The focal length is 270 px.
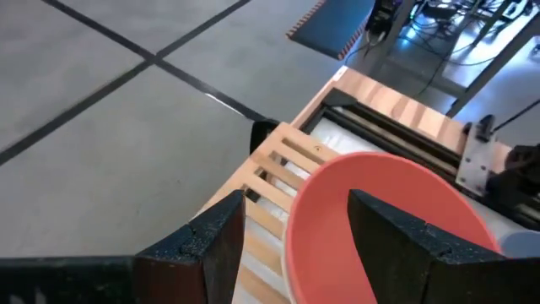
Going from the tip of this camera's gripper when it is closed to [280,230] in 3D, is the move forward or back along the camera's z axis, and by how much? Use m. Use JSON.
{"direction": "forward", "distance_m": 0.153}

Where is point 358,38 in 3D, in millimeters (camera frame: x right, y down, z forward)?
(759, -1027, 2405)

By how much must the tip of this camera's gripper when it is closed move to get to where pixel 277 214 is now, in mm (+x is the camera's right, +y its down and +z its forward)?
(-5, 43, 170)

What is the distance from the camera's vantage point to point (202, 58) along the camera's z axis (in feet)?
6.599

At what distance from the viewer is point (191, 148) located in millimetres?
1518

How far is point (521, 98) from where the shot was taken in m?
2.138

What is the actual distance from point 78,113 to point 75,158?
33.9cm

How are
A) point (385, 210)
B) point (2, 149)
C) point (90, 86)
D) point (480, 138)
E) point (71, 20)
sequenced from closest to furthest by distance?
point (385, 210) → point (480, 138) → point (2, 149) → point (90, 86) → point (71, 20)

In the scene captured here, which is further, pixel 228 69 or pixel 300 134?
pixel 228 69

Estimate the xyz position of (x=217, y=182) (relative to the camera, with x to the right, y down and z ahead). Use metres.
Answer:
(-0.282, 0.145, 1.400)

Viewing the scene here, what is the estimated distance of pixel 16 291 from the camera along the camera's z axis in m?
0.036

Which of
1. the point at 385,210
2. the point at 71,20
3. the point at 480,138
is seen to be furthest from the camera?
the point at 71,20

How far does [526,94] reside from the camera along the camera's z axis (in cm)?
218.1

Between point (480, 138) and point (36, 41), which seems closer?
point (480, 138)

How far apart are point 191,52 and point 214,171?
109.2cm

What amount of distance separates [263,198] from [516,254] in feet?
1.358

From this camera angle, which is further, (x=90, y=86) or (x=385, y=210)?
(x=90, y=86)

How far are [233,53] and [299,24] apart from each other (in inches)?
29.73

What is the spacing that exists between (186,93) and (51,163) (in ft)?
2.700

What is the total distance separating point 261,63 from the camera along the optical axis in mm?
2049

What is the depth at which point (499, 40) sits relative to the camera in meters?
2.359

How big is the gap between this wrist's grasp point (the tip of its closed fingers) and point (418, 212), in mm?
155

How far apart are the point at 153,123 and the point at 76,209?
1.941 ft

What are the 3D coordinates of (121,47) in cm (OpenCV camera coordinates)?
(-111.0, -78.7, 199.6)

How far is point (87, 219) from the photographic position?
1.232 meters

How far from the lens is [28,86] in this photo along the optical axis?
1684 millimetres

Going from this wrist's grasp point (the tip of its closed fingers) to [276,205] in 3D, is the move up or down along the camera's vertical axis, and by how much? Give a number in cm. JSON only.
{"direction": "down", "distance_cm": 3.3}
